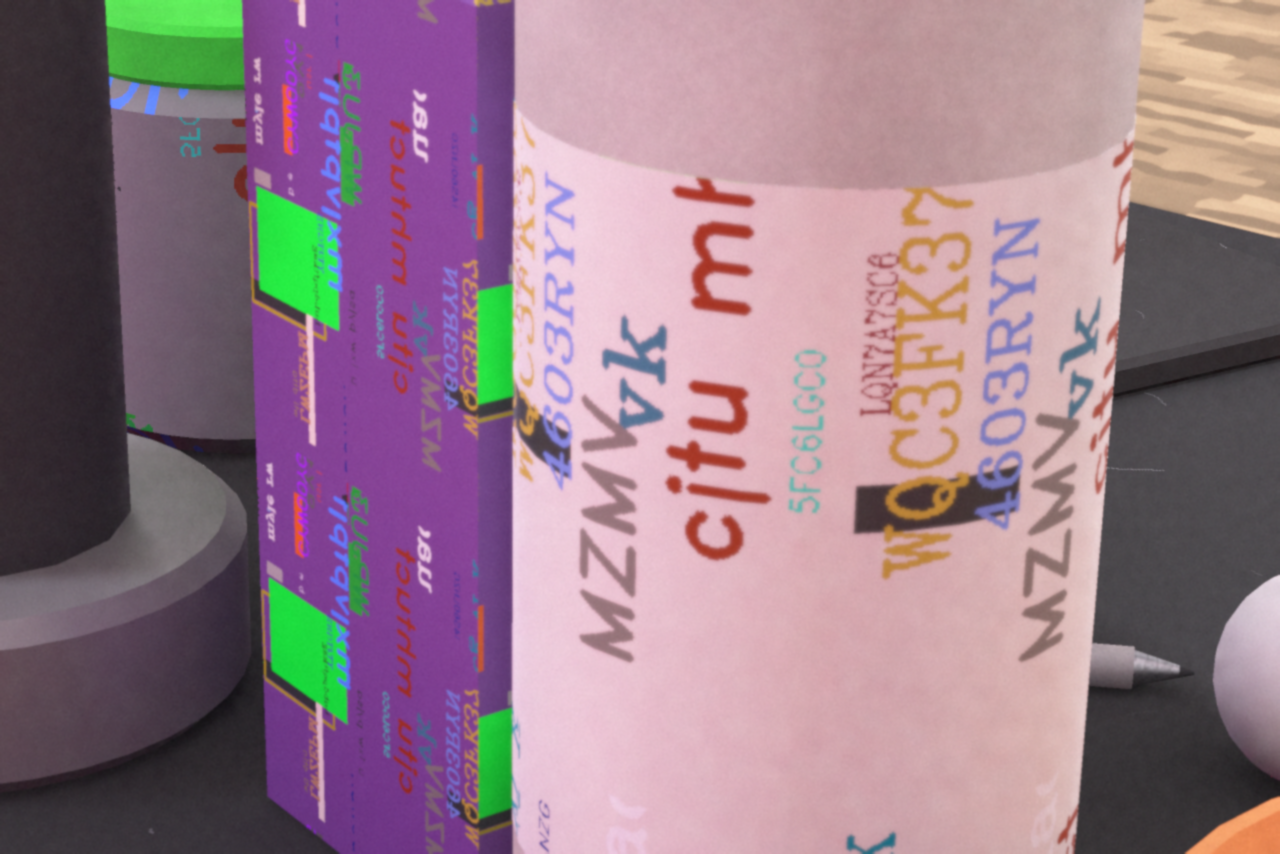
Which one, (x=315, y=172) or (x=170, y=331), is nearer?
(x=315, y=172)

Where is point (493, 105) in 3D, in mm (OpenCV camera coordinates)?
(-22, -48, 430)

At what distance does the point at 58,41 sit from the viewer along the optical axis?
51.6cm

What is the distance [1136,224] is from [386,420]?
42.5cm

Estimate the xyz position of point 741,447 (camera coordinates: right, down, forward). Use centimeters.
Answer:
(1.4, 0.3, 38.4)

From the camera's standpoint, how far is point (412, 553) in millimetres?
472

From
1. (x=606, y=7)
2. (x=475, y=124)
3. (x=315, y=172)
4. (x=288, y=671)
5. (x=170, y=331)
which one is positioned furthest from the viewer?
(x=170, y=331)

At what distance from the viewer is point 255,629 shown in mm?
602

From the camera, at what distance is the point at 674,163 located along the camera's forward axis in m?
0.374

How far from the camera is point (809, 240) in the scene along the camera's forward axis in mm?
372

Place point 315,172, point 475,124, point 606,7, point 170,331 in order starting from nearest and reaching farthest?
point 606,7 → point 475,124 → point 315,172 → point 170,331

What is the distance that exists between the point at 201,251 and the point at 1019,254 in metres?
0.327

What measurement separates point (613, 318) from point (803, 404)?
0.029 meters

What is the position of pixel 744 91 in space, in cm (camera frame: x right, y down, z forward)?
(1.3, -4.3, 36.6)

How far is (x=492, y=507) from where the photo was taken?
0.454 meters

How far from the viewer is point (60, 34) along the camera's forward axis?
51.6 centimetres

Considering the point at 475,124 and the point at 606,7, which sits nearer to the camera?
the point at 606,7

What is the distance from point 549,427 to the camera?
40.5cm

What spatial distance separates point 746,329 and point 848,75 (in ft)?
0.120

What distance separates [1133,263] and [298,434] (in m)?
0.376

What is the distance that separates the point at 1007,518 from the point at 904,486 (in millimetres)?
18

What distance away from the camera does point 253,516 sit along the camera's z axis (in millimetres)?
658
